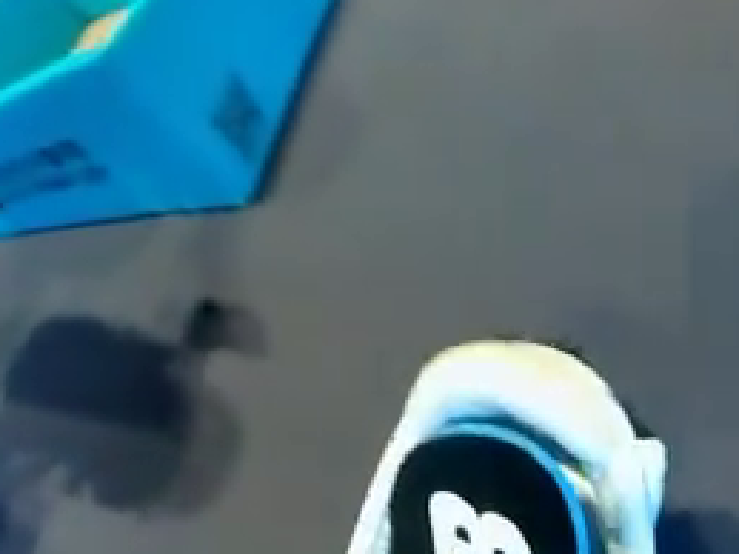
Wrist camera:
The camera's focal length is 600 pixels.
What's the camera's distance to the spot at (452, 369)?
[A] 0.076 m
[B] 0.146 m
[B]
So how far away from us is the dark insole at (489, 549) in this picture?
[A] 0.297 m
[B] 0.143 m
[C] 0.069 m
[B]
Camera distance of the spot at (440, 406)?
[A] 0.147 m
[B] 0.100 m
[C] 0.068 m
[A]
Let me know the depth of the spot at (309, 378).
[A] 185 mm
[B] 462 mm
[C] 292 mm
[C]
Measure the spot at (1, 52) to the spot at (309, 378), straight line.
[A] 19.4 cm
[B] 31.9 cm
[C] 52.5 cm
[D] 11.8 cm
[C]
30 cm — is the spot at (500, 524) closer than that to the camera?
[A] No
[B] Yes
[B]
